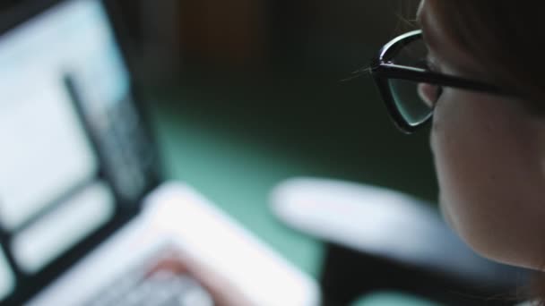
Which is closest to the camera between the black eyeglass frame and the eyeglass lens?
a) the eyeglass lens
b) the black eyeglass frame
b
